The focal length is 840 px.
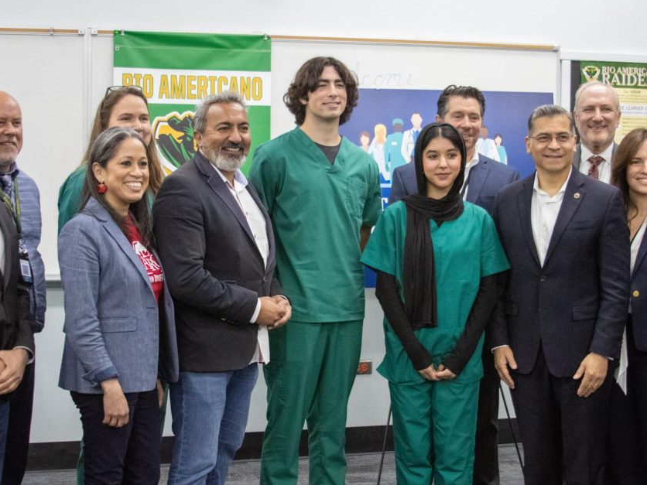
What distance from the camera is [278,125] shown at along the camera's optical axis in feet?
14.1

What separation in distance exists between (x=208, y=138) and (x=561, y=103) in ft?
8.13

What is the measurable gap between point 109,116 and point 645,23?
3.12 meters

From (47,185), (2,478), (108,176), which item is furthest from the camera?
(47,185)

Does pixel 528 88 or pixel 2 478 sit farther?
pixel 528 88

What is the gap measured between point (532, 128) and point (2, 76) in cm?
257

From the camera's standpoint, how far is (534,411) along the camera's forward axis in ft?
9.40

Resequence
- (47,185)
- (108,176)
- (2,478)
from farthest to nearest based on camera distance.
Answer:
(47,185) → (2,478) → (108,176)

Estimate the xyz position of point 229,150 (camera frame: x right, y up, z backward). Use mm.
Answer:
(-307, 302, -2761)

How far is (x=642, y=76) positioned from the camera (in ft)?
15.1

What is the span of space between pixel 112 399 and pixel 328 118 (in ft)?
4.14

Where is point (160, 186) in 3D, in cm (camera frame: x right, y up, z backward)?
(-52, 18, -273)

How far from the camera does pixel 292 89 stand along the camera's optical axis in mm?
3097

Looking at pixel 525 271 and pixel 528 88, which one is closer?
pixel 525 271

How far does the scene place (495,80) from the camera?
4459mm

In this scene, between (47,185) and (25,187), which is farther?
(47,185)

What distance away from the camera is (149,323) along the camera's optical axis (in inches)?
97.9

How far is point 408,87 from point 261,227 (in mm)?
1838

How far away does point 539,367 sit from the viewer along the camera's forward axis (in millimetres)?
2832

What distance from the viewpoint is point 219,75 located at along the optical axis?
420cm

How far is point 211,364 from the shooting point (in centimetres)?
265

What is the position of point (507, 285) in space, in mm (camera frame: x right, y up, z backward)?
(645, -150, -2929)

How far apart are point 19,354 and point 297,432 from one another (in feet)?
3.22
